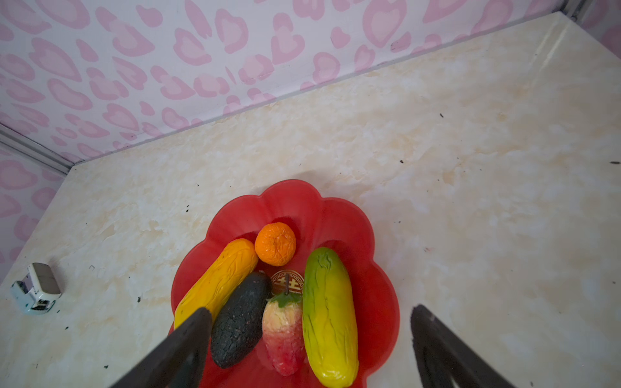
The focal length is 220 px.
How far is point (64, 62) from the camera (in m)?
0.42
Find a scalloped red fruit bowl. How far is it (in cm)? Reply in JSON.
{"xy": [328, 222], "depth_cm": 26.5}
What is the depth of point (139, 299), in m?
0.33
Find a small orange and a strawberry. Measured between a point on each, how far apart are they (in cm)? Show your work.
Small orange: pixel (275, 244), depth ≈ 26.0 cm
Strawberry: pixel (283, 337), depth ≈ 20.7 cm
Offset across the image ≈ 7.3 cm
Depth offset = 26.0 − 20.7 = 5.3 cm
Distance = √(offset across the image² + depth offset²) = √(7.3² + 5.3²) = 9.0 cm
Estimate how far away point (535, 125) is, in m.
0.28
